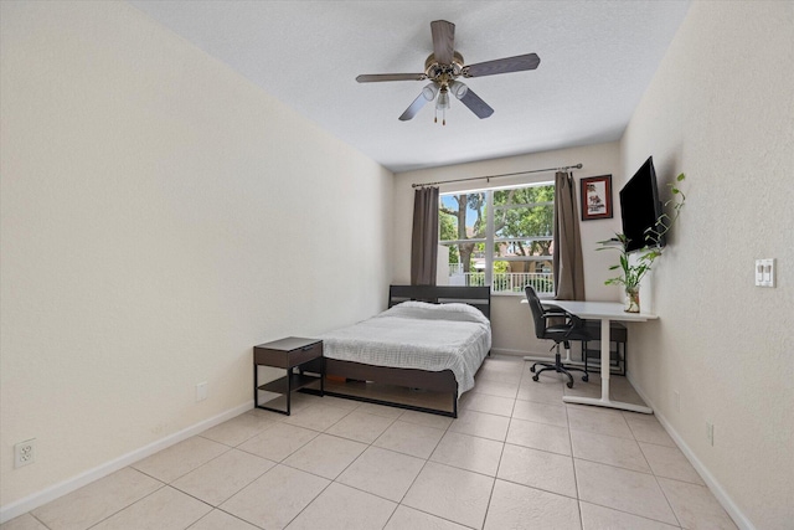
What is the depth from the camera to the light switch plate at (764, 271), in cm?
129.5
